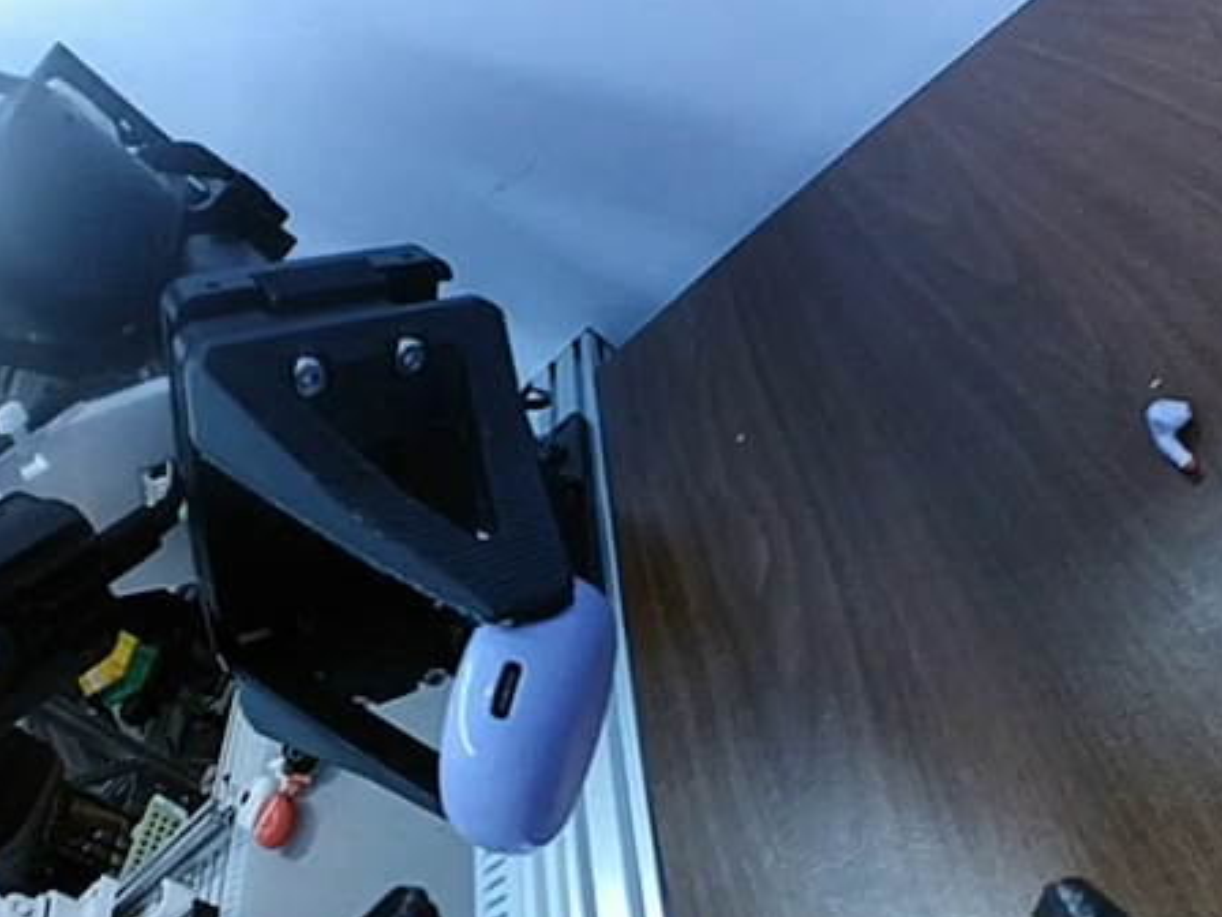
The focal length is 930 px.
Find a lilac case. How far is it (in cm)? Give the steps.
Pixel: (527, 710)
Endpoints: (451, 694), (599, 731)
Size in the image = √((599 - 451)² + (731 - 694)²) = 153 px
Real size ≈ 2.3 cm
Distance from the camera = focal length × real size / size in the image = 930 × 2.3 / 153 = 14.0 cm
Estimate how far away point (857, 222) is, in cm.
57.8
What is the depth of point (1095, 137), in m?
0.46
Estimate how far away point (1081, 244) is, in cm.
42.5
